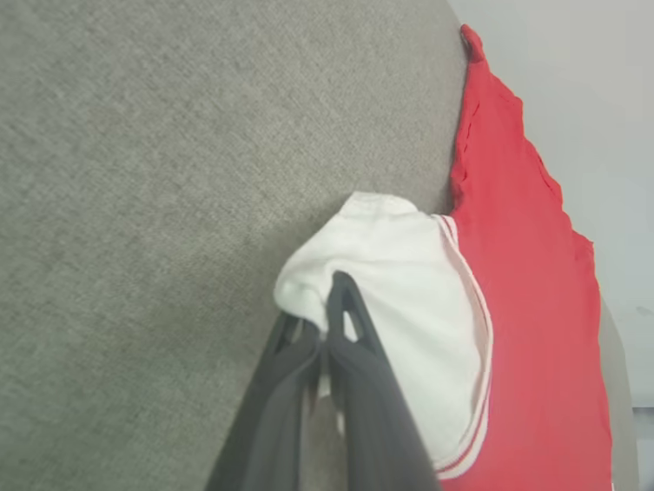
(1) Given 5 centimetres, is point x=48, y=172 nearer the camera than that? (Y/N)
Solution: N
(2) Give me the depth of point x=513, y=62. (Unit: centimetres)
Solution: 59.6 centimetres
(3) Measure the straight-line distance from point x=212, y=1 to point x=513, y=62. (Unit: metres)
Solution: 0.554 metres
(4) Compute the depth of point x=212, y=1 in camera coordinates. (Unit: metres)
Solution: 0.171 metres
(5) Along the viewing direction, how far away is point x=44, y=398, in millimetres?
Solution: 118 millimetres
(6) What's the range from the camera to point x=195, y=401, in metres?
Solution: 0.144 metres
